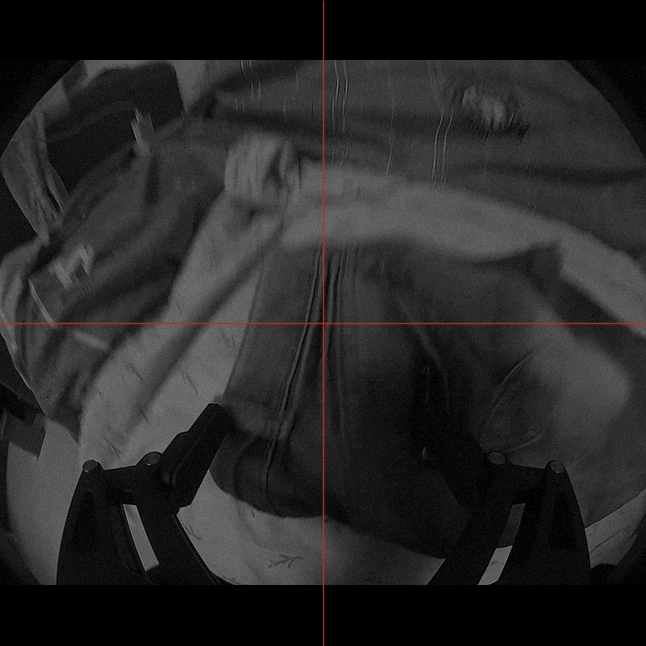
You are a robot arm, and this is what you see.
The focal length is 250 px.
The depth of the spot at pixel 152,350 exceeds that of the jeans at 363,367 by 5.3 centimeters.
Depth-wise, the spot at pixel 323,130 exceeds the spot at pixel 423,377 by 16.5 centimeters.
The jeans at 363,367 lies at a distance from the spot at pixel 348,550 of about 11.5 centimeters.
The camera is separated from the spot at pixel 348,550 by 10.9 centimeters.
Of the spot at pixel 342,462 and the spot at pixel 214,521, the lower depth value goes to the spot at pixel 342,462.
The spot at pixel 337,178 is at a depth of 29.5 centimeters.
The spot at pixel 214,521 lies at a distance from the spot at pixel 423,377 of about 16.2 centimeters.
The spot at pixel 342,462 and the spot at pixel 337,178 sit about 34.0 centimeters from each other.
